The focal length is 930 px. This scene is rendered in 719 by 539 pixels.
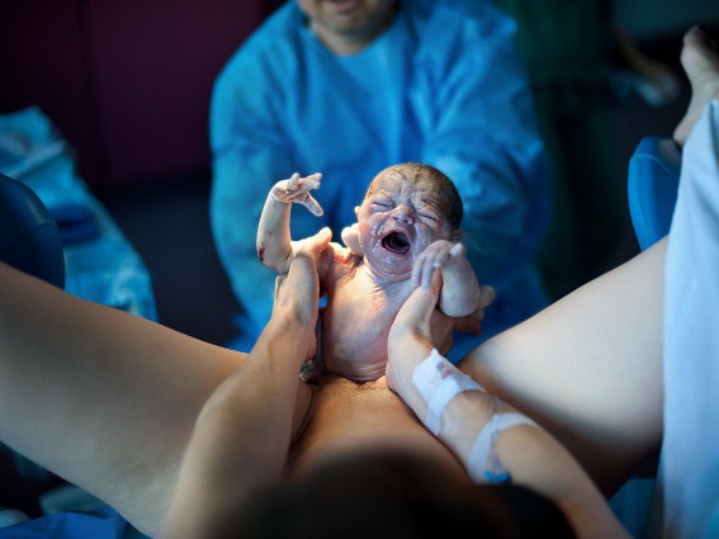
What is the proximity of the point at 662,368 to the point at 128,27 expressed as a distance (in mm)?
2167

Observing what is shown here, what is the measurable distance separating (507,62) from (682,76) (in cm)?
196

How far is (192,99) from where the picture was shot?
2.89 m

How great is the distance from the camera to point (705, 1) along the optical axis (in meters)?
3.91

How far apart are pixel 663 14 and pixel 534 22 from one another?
1856 mm

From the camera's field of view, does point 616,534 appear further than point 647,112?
No

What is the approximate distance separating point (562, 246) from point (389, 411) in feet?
4.29

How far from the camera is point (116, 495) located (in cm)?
95

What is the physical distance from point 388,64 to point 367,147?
0.16m

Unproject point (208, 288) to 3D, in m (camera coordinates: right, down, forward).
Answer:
(-0.41, 0.05, 2.55)

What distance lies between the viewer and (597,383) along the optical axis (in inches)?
39.1

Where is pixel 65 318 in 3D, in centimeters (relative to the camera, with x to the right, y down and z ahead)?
(-30, 5, 94)

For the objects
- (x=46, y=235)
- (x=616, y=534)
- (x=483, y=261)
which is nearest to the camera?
(x=616, y=534)

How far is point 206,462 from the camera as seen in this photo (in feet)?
2.79

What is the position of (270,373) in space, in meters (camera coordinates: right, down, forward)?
(-0.09, 0.11, 0.97)

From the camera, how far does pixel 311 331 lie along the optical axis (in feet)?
3.66

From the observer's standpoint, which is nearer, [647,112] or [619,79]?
[619,79]

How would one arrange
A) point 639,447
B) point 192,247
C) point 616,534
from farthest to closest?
point 192,247 → point 639,447 → point 616,534

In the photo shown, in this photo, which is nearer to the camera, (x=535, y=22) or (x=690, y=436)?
(x=690, y=436)

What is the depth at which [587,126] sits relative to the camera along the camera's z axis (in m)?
2.21

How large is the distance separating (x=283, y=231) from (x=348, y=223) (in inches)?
23.6

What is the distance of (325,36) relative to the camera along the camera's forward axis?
1.79 m

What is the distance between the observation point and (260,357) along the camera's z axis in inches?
39.1
